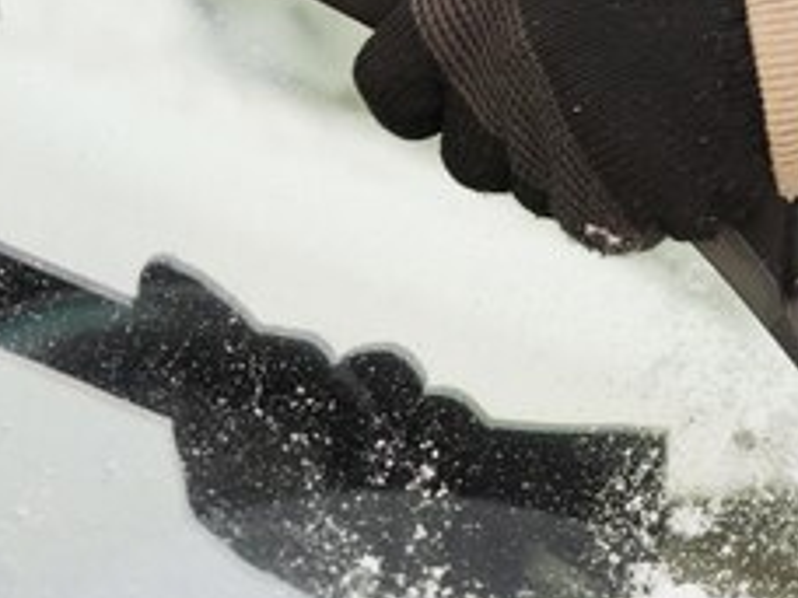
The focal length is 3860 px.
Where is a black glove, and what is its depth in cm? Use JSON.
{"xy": [586, 68], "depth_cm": 115.1}
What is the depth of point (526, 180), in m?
1.16
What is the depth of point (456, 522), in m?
1.06
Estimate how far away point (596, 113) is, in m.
1.15
